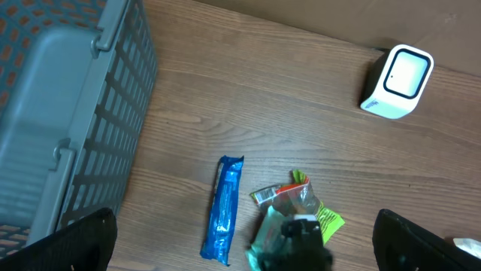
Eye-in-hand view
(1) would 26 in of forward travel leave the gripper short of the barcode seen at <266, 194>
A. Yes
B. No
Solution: B.
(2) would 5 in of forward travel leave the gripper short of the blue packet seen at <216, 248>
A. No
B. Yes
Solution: B.
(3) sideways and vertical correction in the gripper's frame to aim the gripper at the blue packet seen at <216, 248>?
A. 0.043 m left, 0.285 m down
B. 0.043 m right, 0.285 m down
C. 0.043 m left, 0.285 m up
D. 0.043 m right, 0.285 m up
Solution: A.
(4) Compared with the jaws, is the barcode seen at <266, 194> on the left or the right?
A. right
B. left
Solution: A.
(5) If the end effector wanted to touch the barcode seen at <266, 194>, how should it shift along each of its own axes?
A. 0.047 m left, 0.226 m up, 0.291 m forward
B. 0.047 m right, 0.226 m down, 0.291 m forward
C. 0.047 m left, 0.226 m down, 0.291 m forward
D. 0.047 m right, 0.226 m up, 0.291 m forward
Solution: B.
